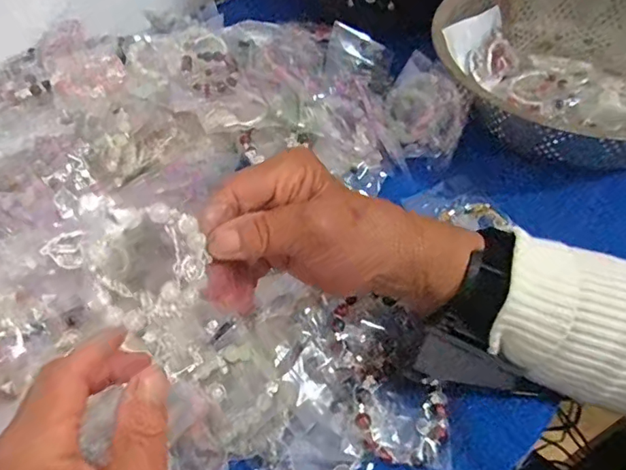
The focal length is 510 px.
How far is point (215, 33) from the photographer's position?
526 mm

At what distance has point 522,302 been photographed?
287 millimetres

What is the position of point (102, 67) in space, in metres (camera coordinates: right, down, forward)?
(-0.192, -0.153, 0.461)

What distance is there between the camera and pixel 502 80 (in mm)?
513

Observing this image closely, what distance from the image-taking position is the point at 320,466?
0.986 feet

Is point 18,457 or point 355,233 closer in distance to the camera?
point 18,457

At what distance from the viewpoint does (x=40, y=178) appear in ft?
1.242

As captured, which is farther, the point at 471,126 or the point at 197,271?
the point at 471,126

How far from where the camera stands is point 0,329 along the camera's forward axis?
0.327 m

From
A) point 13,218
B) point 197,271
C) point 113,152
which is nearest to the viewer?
point 197,271

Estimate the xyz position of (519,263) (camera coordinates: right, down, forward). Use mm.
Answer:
(119, 17, 291)

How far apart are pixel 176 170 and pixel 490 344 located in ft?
0.921

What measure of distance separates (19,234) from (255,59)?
0.268 m

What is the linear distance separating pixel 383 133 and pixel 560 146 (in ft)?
0.477

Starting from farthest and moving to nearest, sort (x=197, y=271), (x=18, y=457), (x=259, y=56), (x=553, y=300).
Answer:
(x=259, y=56) → (x=553, y=300) → (x=197, y=271) → (x=18, y=457)

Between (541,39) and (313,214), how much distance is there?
1.443 ft

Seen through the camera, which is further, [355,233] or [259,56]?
[259,56]

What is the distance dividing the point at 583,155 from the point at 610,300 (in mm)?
158

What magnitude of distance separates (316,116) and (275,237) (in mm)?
221

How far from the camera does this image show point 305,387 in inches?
12.37

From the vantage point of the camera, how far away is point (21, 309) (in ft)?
1.094

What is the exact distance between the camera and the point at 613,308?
0.289m

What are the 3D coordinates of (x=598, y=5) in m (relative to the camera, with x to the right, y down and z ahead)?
(0.304, -0.245, 0.538)
